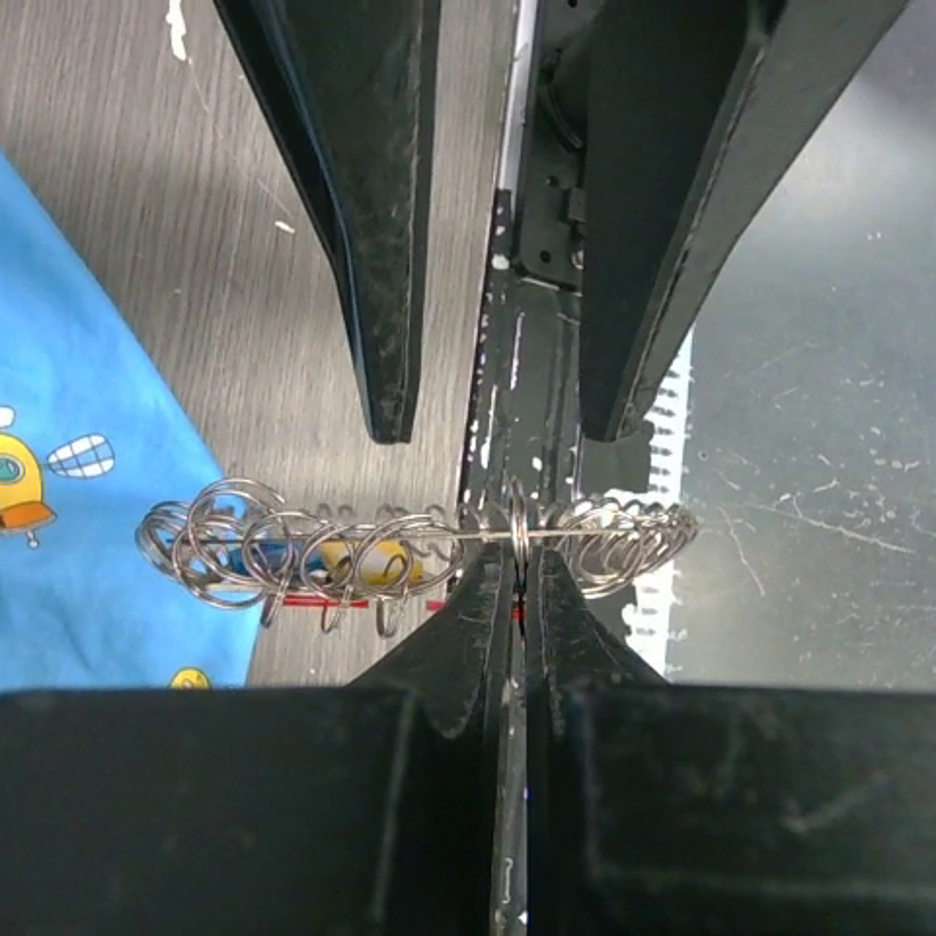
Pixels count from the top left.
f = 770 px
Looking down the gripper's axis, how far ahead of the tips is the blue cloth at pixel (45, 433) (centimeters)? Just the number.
10.7
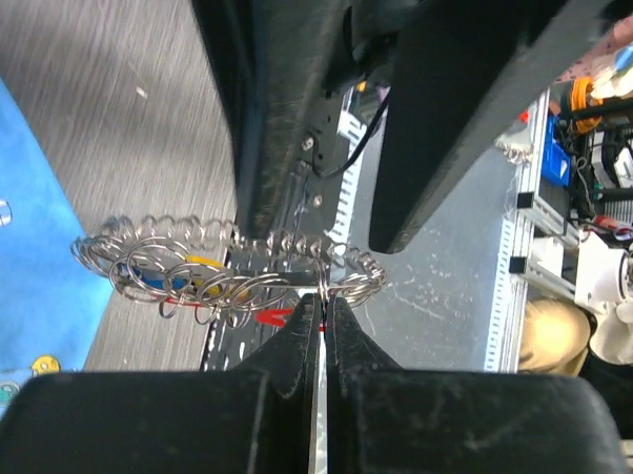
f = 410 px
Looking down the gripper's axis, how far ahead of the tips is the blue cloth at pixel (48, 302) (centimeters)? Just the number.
5.2
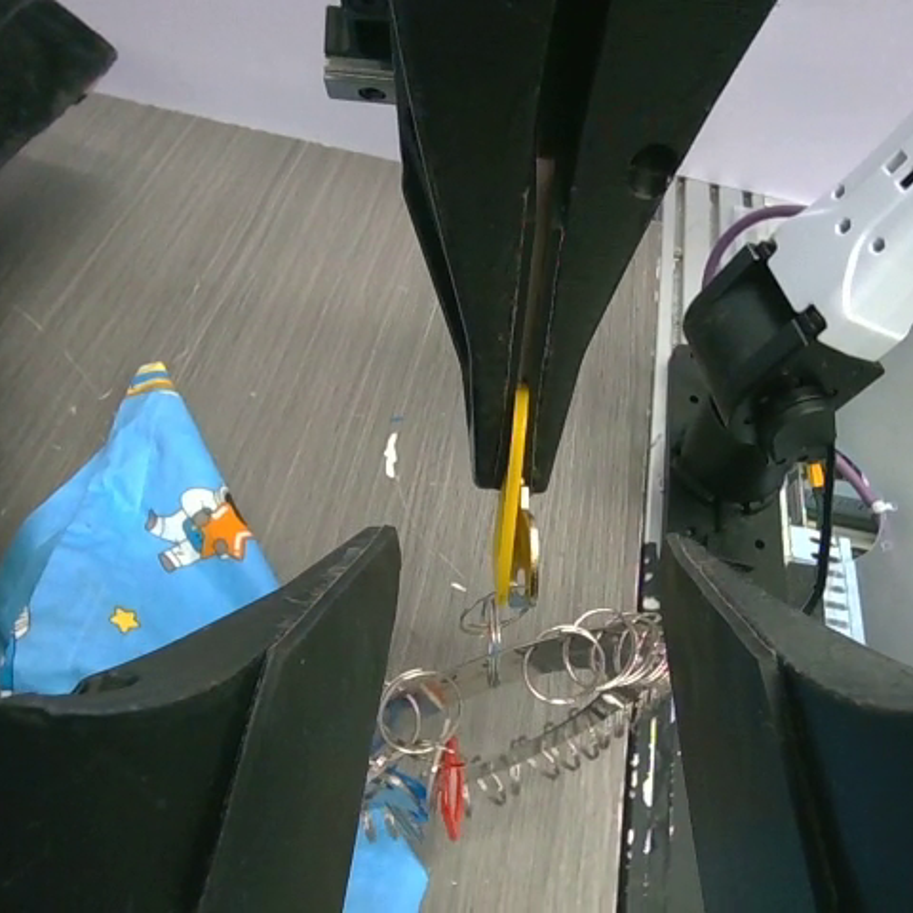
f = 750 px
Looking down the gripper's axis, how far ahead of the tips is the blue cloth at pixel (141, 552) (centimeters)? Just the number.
11.3
